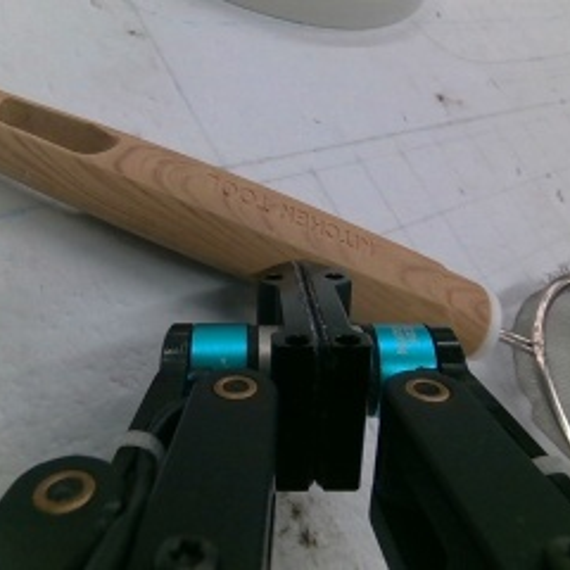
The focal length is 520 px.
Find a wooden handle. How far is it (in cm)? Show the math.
Location: (198, 210)
Edges: (206, 265), (242, 179)
Apparent size = sqrt((242 - 206)^2 + (265 - 179)^2) = 93 px
Actual size ≈ 1.8 cm
Distance = focal length * actual size / apparent size = 520 * 1.8 / 93 = 10.1 cm
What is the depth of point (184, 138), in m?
0.129
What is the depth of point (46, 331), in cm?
9.3
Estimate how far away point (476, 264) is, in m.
0.154
